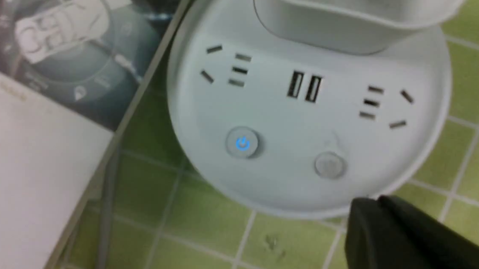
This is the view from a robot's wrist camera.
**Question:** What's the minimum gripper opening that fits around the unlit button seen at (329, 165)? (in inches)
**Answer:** The estimated width of the unlit button seen at (329, 165) is 0.6 inches.

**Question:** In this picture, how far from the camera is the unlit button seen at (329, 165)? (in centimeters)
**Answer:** Measured from the camera, the unlit button seen at (329, 165) is 19.0 centimeters away.

